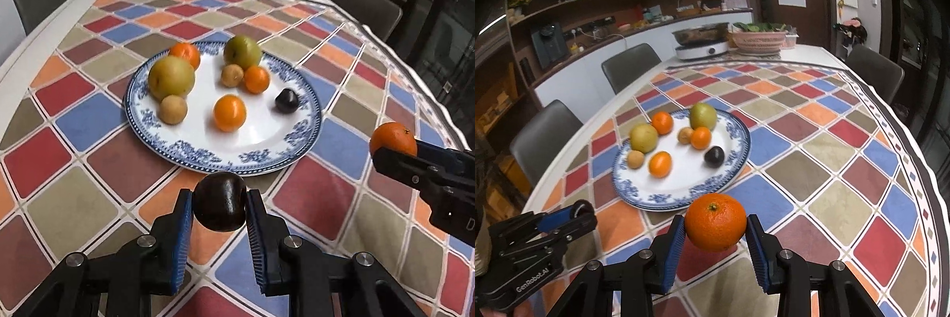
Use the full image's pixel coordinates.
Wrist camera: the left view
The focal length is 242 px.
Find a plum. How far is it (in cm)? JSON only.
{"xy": [220, 202], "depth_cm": 10.8}
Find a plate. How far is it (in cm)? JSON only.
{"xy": [301, 139], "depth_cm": 22.6}
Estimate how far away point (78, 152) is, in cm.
20.3
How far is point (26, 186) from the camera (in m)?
0.168
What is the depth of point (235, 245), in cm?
16.6
